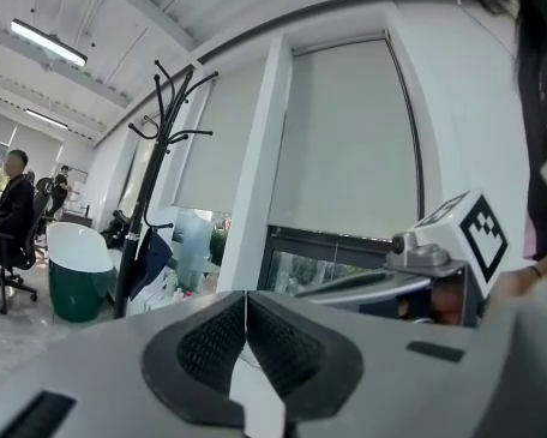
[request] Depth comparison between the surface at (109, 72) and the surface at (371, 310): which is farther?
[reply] the surface at (109, 72)
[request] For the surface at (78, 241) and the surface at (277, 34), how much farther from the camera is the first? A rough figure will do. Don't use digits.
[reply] twenty-two centimetres
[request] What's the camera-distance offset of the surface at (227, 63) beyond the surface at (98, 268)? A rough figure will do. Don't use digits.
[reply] twenty-seven centimetres
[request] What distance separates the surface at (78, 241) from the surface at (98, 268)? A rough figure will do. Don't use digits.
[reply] sixty-one centimetres
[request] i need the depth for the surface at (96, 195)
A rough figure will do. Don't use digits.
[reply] two hundred thirty-seven centimetres
